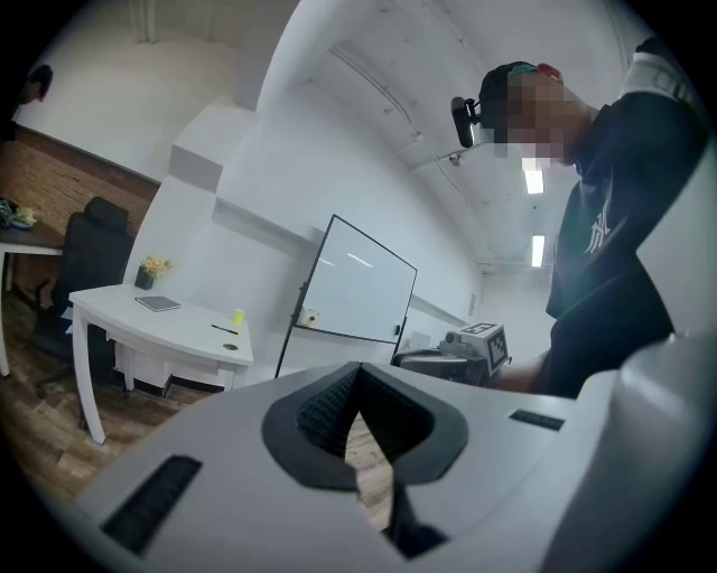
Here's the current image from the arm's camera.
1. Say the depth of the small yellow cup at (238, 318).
~0.87 meters.
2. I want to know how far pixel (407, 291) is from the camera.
~1.85 meters.
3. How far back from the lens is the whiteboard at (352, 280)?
~1.39 meters.
